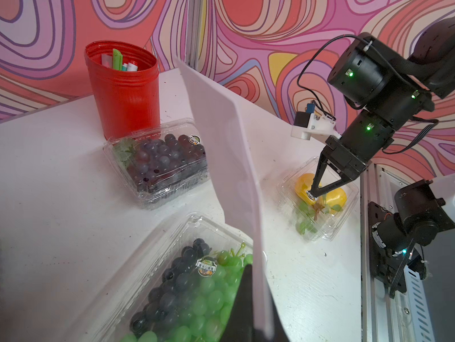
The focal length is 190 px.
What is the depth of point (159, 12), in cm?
55.2
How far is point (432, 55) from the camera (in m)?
0.232
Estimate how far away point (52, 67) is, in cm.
39.9
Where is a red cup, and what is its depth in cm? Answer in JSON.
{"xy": [126, 94], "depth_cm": 32.0}
